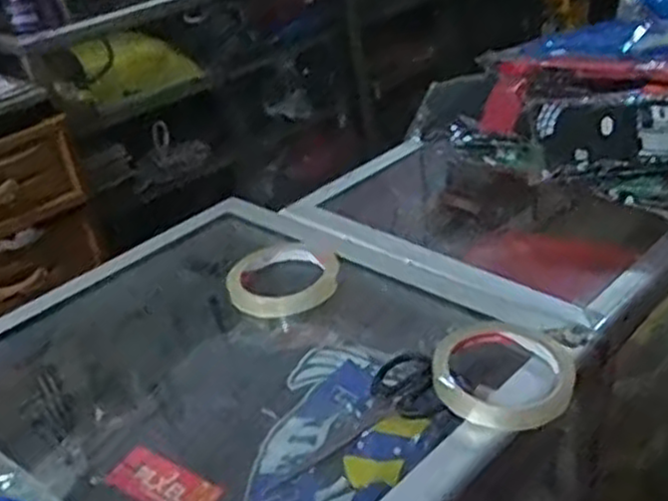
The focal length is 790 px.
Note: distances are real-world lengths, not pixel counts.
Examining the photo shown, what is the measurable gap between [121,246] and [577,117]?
1.425 m

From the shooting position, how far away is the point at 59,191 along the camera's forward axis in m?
1.684

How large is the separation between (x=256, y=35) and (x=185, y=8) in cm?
21.0

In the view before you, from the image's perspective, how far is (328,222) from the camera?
0.815 metres

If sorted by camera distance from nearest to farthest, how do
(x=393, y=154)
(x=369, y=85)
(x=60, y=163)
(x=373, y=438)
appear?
(x=373, y=438) → (x=393, y=154) → (x=60, y=163) → (x=369, y=85)

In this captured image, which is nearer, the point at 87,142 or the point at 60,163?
the point at 60,163

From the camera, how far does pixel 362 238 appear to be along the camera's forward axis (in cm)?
78.0

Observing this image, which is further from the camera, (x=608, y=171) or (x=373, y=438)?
(x=608, y=171)

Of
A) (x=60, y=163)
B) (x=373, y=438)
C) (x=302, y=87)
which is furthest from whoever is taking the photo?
(x=302, y=87)

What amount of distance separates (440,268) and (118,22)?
1541mm

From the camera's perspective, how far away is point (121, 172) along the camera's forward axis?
1957mm

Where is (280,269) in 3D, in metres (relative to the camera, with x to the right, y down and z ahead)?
(-0.048, 0.017, 0.715)

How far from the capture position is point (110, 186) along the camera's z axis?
76.75 inches

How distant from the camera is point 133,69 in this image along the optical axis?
2.026 m

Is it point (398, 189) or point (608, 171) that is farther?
point (398, 189)

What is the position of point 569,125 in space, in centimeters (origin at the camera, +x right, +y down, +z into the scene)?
(22.8, -12.1, 75.8)

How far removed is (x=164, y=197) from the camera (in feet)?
6.696

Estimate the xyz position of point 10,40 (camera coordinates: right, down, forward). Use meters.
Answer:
(-0.698, -0.454, 1.734)

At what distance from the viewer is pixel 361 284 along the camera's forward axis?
0.711 metres

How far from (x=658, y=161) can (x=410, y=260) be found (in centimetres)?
24.6

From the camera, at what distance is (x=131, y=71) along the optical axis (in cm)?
202.6

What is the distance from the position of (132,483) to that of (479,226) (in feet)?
1.527

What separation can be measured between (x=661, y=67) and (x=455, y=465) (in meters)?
0.493
